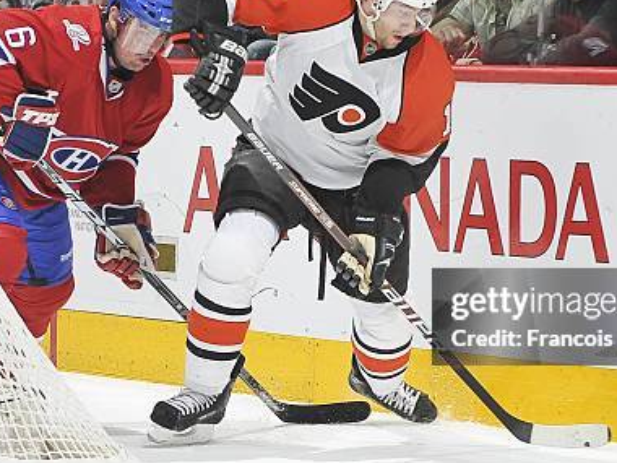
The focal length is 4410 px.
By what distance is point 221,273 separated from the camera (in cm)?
987

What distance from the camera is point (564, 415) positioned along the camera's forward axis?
34.1ft

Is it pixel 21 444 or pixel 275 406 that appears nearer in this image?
pixel 21 444

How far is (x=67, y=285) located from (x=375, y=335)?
0.79 meters

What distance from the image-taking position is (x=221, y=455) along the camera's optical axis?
9.86m

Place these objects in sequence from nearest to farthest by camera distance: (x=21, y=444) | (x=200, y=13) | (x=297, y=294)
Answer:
(x=21, y=444), (x=200, y=13), (x=297, y=294)

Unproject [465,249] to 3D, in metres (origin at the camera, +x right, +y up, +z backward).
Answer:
(0.38, -0.04, -10.77)

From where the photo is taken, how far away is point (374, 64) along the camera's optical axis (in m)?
9.88

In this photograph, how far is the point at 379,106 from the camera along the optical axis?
995 cm

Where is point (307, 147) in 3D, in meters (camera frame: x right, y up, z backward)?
(0.00, 0.20, -10.21)

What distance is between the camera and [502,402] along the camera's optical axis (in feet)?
35.0

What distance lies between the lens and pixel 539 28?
1083cm

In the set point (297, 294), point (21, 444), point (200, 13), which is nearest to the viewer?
point (21, 444)

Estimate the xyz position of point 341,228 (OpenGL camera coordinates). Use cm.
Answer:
(8, 1, -1037)

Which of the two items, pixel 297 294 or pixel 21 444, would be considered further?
pixel 297 294

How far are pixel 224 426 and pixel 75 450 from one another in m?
2.73

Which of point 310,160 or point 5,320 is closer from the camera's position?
point 5,320

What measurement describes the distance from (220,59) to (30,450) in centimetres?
191

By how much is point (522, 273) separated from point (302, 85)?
0.84 meters

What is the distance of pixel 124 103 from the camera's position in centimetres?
1028

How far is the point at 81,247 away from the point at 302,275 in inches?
62.4

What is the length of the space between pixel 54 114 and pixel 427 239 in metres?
1.28

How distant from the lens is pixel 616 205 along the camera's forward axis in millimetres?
10151
